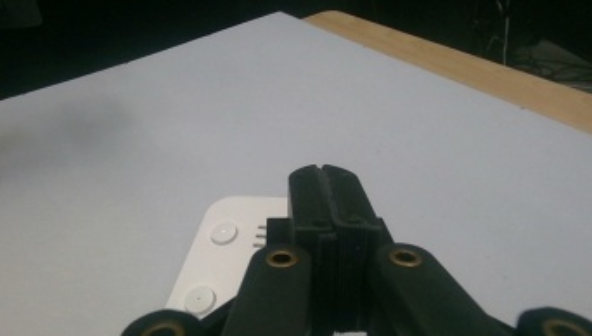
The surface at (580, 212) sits 245 millimeters from the camera.
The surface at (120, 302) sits 222 millimeters from the camera.
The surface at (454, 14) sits 1612 millimeters from the camera.
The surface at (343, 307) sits 79 millimeters from the camera.
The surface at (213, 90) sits 422 millimeters from the camera.
